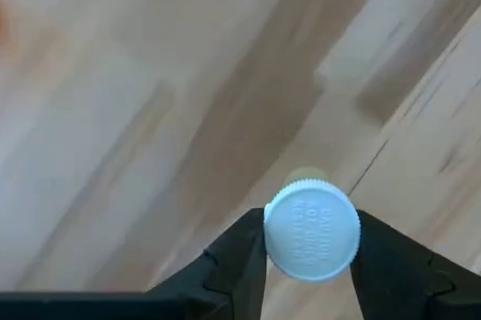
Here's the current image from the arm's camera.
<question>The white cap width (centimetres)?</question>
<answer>around 2.7cm</answer>
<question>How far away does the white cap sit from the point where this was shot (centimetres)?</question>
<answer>around 9.2cm</answer>
